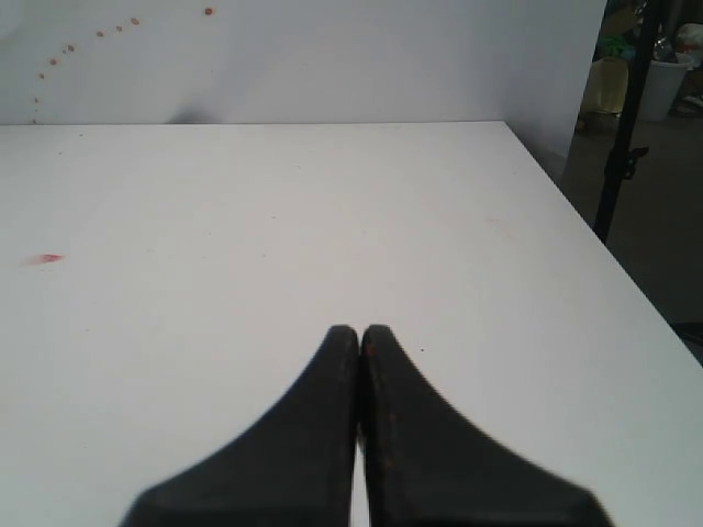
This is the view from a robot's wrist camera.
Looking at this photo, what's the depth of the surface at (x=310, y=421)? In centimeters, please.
7.7
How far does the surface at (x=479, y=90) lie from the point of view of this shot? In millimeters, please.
704
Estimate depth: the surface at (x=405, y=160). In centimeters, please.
63.3
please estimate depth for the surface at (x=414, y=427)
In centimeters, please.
7.5
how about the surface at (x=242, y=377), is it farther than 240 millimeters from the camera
Yes
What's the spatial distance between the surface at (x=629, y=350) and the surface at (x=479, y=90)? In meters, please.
0.425
